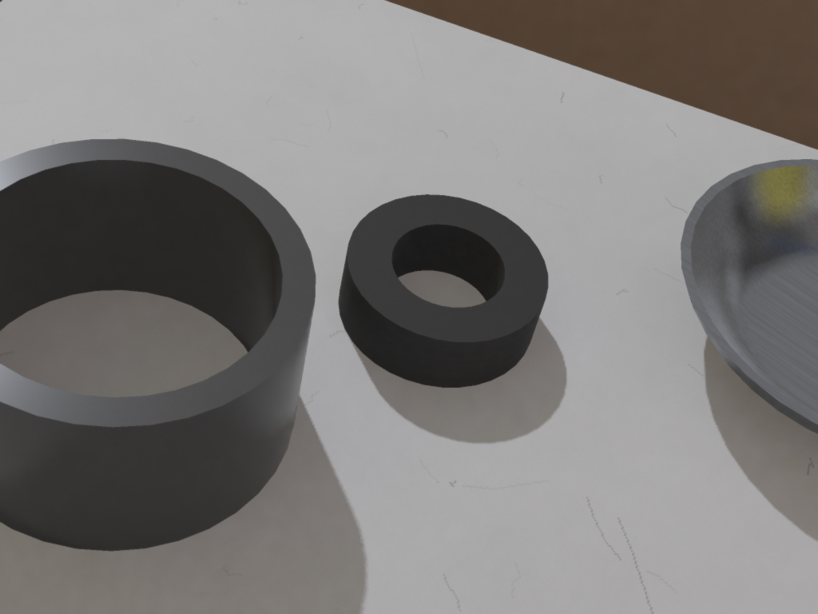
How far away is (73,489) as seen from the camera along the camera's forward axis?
304 millimetres

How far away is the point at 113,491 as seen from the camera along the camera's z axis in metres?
0.304

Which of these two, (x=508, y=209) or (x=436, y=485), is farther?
(x=508, y=209)

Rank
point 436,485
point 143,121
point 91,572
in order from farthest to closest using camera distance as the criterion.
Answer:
point 143,121 > point 436,485 > point 91,572

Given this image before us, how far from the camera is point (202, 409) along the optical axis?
0.294 metres

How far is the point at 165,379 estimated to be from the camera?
35.9 cm

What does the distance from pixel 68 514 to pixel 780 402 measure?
7.15 inches

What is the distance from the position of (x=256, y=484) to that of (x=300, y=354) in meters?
0.038

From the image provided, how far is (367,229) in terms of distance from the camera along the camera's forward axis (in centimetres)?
38.3

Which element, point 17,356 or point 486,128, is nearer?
point 17,356

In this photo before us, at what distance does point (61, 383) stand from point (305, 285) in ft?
0.247

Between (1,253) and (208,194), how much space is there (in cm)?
5.4

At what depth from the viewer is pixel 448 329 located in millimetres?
362

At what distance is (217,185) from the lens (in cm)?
34.2

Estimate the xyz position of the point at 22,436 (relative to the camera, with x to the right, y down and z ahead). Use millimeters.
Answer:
(-83, 28, 293)

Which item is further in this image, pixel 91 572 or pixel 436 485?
pixel 436 485

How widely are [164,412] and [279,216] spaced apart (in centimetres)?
6.8

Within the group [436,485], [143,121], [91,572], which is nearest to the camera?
[91,572]

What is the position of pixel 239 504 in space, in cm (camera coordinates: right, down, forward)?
(-4.1, 4.8, 33.3)

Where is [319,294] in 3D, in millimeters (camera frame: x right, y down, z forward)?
(-25, -4, 389)

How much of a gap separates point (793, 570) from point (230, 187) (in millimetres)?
174

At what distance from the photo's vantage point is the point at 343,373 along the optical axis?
37.1 cm

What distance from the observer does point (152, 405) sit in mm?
293
